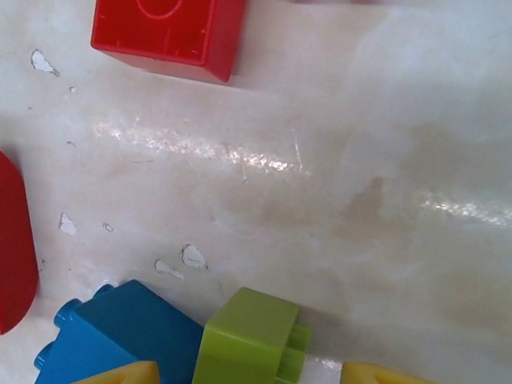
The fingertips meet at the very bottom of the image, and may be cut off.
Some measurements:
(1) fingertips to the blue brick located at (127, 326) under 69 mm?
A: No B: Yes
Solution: B
